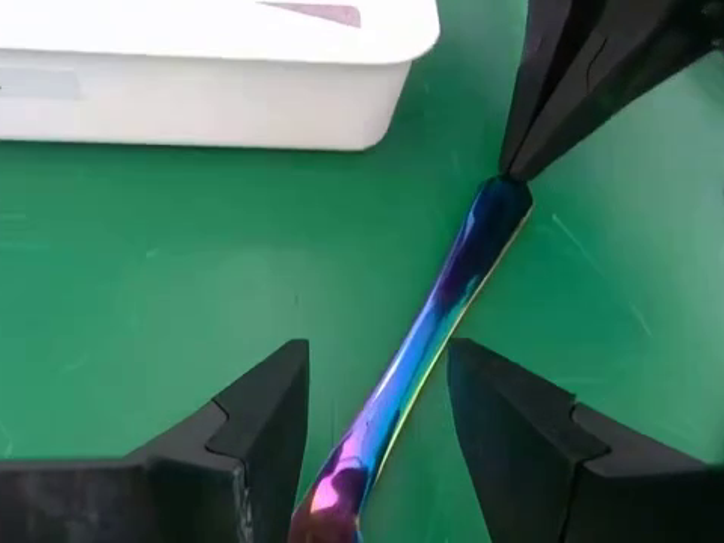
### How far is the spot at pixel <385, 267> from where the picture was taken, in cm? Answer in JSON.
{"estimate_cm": 16.8}

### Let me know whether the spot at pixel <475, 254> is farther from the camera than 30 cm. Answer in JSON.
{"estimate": false}

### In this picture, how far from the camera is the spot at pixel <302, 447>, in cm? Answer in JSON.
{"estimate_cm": 9.3}

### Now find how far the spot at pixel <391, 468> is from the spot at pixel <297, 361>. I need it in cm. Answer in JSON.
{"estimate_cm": 6.2}

